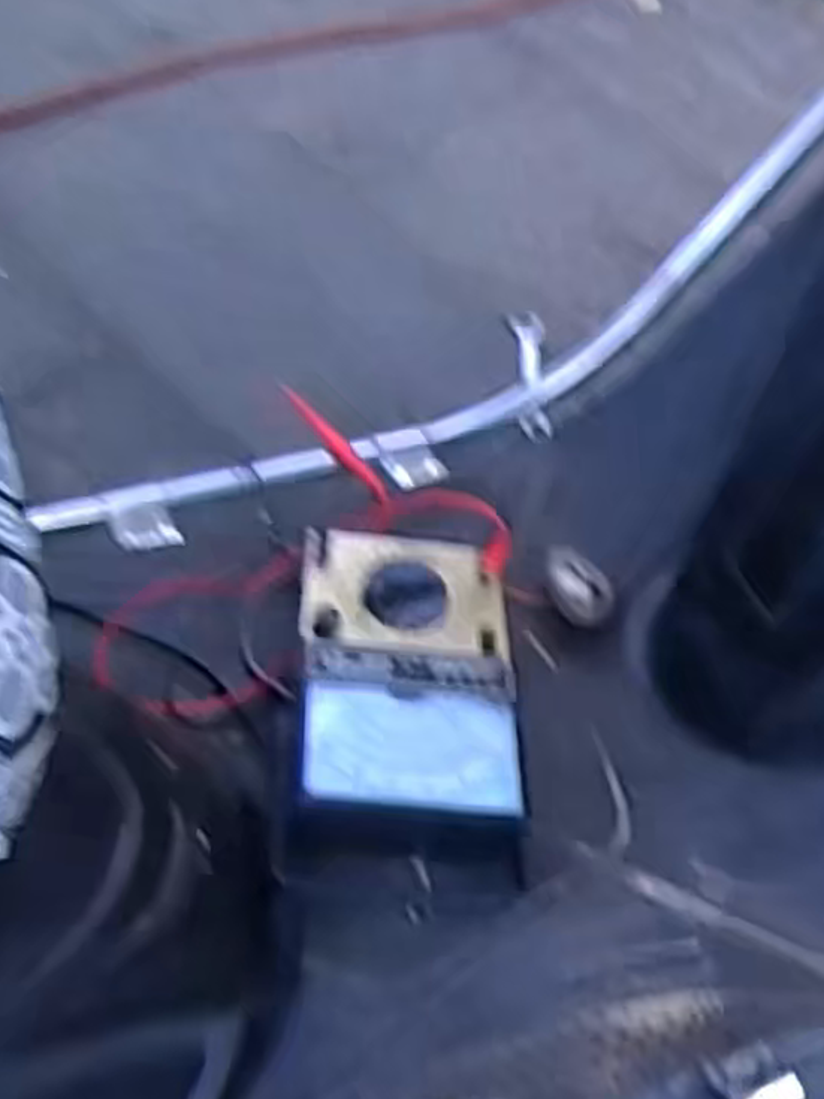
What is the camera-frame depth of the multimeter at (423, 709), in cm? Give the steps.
Edges: (430, 539), (426, 888)
True size parallel to the image plane ~ 17.4 cm
Size in the image = sqrt((430 - 426)**2 + (888 - 539)**2) = 349 px
Focal length ~ 1100 px
Depth = focal length * true size / size in the image = 1100 * 17.4 / 349 = 54.8 cm
